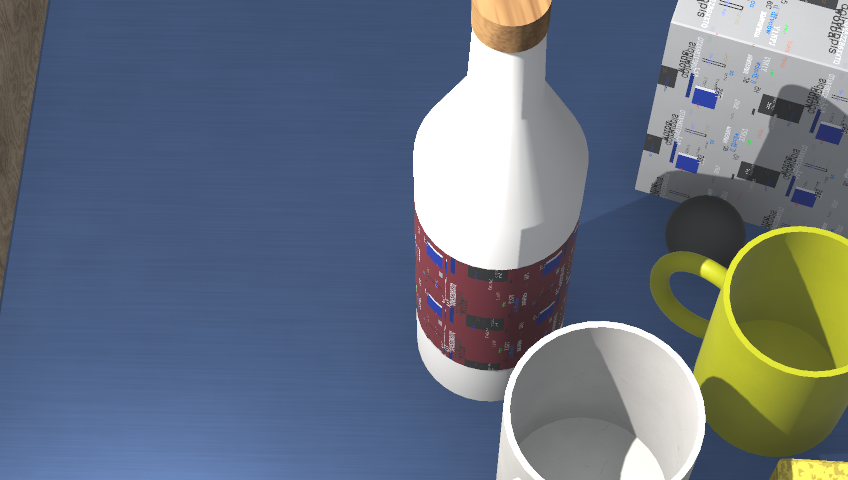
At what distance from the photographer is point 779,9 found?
2.558ft

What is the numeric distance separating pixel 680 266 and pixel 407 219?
0.571 feet

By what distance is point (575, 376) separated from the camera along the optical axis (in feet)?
2.624

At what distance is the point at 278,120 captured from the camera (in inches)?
37.00

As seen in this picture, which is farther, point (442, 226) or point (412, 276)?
point (412, 276)

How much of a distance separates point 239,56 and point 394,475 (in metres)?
0.275

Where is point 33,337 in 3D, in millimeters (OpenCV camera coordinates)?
(-209, 52, 876)

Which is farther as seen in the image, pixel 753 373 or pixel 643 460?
pixel 643 460

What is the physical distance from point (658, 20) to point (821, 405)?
285 millimetres

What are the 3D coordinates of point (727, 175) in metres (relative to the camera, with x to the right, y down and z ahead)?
(0.161, -0.034, 0.872)

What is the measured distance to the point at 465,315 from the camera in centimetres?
77.2

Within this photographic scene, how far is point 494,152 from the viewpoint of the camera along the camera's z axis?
668mm

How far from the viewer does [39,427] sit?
85.1cm

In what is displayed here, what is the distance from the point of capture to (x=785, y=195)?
870 mm

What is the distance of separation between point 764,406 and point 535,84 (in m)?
0.237

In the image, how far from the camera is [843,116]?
0.794 m

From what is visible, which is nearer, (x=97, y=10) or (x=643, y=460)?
(x=643, y=460)

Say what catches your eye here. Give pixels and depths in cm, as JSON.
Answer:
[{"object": "mug", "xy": [781, 323], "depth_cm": 87.3}]
